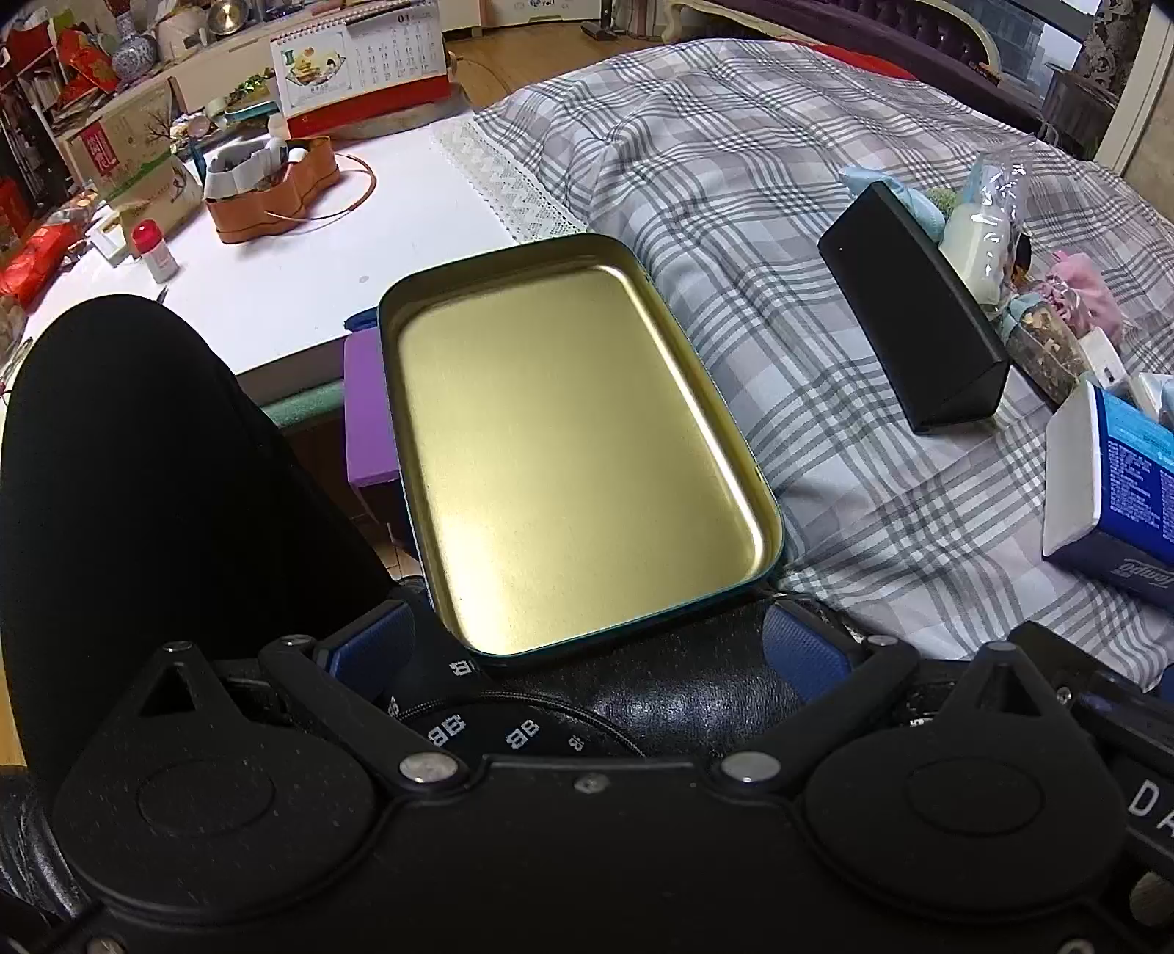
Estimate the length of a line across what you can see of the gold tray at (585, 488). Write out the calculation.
Real size ≈ 20.5 cm
Opposite edges: (404, 485), (716, 391)
Apparent size = √((716 - 404)² + (485 - 391)²) = 326 px
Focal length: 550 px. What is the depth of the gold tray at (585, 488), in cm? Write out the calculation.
Distance from the camera = focal length × real size / apparent size = 550 × 20.5 / 326 = 34.6 cm
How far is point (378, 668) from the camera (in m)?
0.108
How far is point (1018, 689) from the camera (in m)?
0.069
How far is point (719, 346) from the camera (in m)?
0.347
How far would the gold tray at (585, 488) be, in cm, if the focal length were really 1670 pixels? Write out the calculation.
Distance from the camera = focal length × real size / apparent size = 1670 × 20.5 / 326 = 105.0 cm
